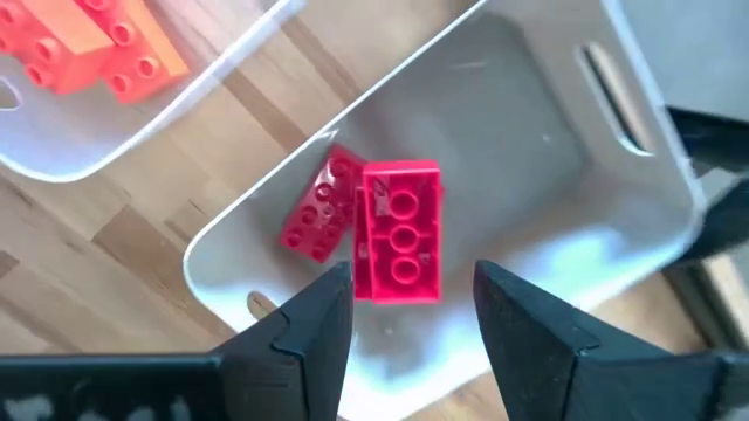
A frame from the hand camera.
> The red block seen at x=402, y=181: how far in front of the fingers, along the direction the hand points? Use m.
0.055 m
> Is the orange block seen at x=53, y=39 less than 0.1 m from the gripper's fingertips? True or false?
False
> Left/right offset of the red block seen at x=402, y=181 with respect to the end effector? Use m.
Left: 0.003 m
